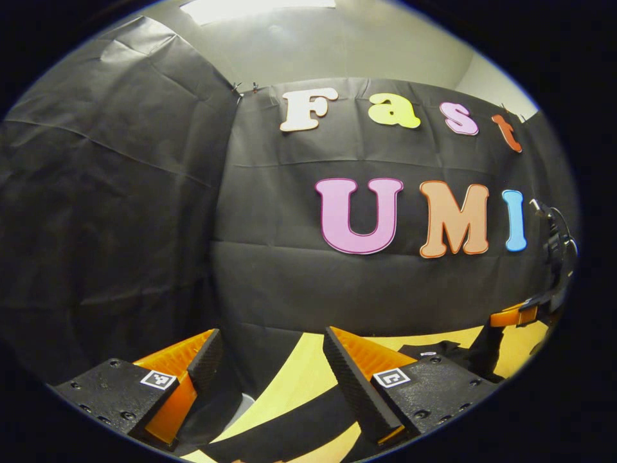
Prompt: Of point <168, 340> and point <389, 263>, which sits deeper in the scene?
Response: point <389, 263>

Prompt: In three-dimensional space, how far apart are point <232, 121> and point <168, 340>? I need it in inches.
Response: 43.8 in

Prompt: For the log: distance between point <396, 184> and point <389, 263>? I need it in inches.
Response: 12.4 in

Prompt: In the actual world, point <340, 318> is how far from point <155, 273>? I need it in inches.
Response: 24.7 in

Prompt: Say the depth of point <340, 318>. I need it in inches.
Response: 26.5 in

Prompt: Depth of point <232, 121> from the viewer? I need it in inches.
Response: 33.7 in

Prompt: Please tell me the depth of point <345, 246> as seen from the camera. I need it in inches.
Response: 27.7 in

